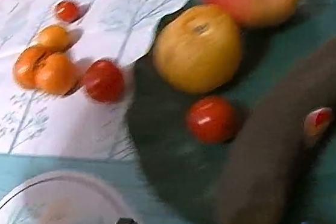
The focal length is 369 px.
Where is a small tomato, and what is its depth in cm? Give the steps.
Position in the image: (212, 118)
Opposite edges: (197, 140), (228, 100)
Apparent size = sqrt((228 - 197)^2 + (140 - 100)^2) = 51 px
Actual size: about 2.9 cm
Depth = focal length * actual size / apparent size = 369 * 2.9 / 51 = 21.0 cm
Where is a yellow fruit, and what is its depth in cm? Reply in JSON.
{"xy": [197, 46], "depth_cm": 21.5}
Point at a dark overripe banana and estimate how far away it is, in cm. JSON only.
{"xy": [290, 126], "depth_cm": 18.0}
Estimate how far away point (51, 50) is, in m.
0.344
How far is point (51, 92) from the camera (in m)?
0.304
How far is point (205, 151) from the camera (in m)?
0.222
